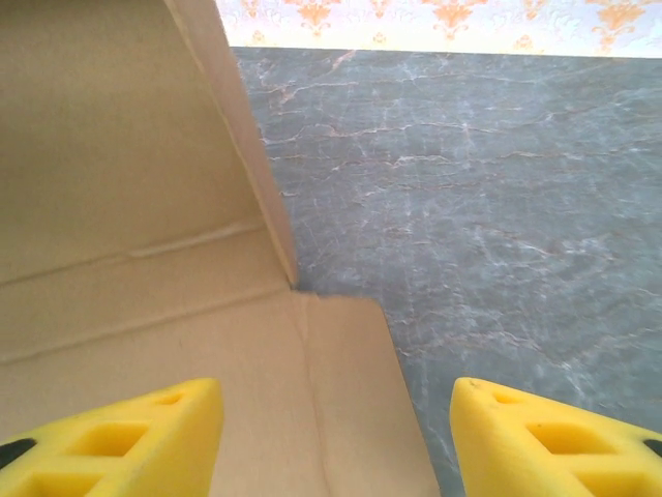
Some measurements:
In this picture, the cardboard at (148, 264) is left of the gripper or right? left
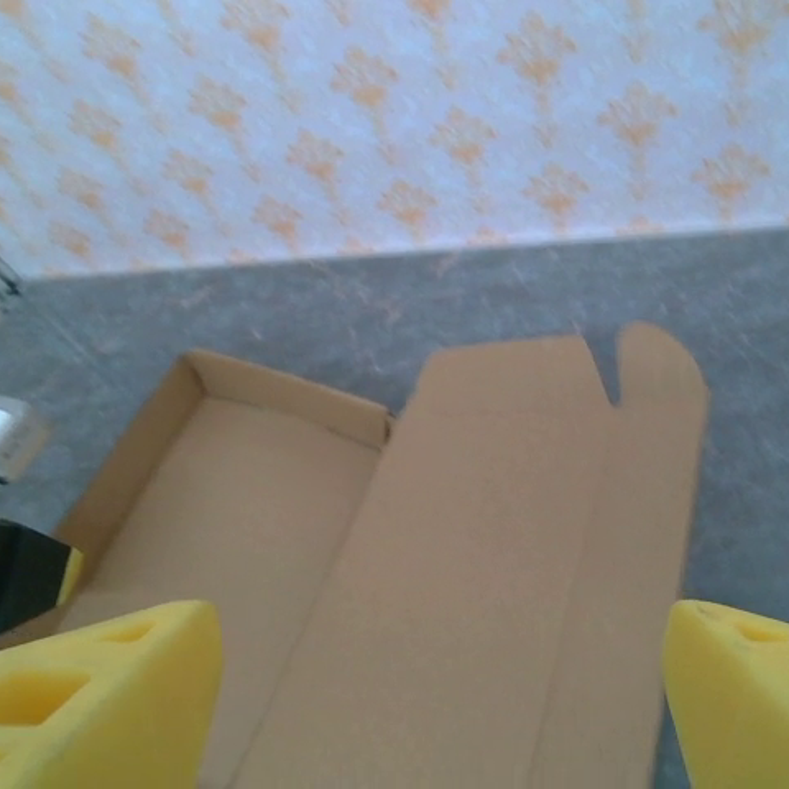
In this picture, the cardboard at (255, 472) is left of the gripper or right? left
